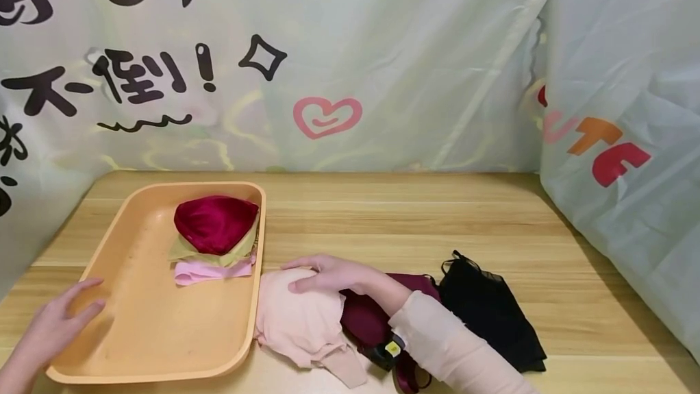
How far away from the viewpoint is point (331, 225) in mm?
609

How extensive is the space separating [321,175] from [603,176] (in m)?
0.498

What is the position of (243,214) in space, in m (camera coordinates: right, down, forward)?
(-0.181, 0.033, 0.529)

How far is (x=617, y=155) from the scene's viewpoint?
1.798 feet

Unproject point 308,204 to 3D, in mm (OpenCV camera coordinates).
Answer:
(-85, 17, 648)

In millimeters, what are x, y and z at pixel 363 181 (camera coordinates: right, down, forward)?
(27, -38, 714)

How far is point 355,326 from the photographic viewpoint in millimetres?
439

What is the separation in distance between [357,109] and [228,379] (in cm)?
49.1

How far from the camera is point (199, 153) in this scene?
2.094ft

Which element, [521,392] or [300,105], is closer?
[521,392]

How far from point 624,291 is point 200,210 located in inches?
27.04

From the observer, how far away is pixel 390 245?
1.909 feet

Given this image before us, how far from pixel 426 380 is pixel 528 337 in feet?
0.508

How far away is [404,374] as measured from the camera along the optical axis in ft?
1.359

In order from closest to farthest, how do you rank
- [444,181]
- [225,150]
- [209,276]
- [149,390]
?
[149,390]
[209,276]
[225,150]
[444,181]

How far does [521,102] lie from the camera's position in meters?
0.600

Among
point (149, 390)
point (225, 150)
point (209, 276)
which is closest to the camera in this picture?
point (149, 390)

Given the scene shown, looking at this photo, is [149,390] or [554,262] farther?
[554,262]

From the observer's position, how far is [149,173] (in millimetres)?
696

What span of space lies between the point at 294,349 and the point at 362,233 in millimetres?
255

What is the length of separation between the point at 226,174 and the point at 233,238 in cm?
26.2

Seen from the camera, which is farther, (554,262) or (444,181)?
(444,181)

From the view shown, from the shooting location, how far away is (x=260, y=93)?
1.702 feet
